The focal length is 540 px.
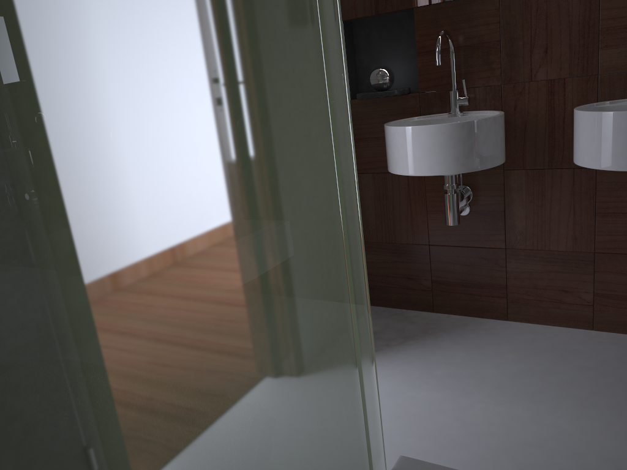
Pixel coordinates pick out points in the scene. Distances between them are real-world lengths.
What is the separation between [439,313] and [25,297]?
221cm

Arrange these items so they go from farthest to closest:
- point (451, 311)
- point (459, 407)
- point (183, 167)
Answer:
point (451, 311) > point (459, 407) > point (183, 167)

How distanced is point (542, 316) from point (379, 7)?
1388 mm

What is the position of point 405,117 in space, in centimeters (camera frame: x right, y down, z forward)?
(38, -48, 221)

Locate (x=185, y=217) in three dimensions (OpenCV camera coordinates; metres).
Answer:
(-0.11, -0.01, 0.46)

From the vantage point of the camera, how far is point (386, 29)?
2265mm

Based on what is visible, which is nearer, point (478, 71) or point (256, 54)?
point (256, 54)

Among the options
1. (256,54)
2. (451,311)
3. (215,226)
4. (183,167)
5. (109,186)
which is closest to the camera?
(109,186)

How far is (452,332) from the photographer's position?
2216 mm

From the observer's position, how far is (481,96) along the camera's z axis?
2043 mm

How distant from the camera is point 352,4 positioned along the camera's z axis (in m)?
2.19

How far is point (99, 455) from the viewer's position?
393 millimetres

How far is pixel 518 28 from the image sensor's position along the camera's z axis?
191 centimetres

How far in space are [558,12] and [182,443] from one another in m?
1.91

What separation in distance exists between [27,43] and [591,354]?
2053 mm

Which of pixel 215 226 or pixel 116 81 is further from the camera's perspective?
pixel 215 226

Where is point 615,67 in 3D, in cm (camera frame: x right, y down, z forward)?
(100, -56, 180)

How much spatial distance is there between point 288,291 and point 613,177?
1712 millimetres

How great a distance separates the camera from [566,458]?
146 cm

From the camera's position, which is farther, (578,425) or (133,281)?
(578,425)

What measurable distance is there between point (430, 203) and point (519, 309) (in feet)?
1.84

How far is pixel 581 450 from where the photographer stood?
1.48 meters

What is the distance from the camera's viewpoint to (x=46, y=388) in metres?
0.36
